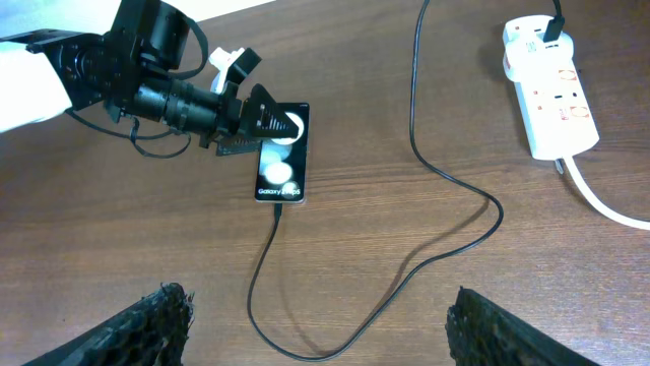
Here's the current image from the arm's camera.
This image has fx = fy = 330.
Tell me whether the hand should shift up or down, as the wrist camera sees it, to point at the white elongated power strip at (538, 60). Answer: Up
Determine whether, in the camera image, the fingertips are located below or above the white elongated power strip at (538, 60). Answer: Below
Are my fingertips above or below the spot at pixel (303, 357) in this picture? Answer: Above
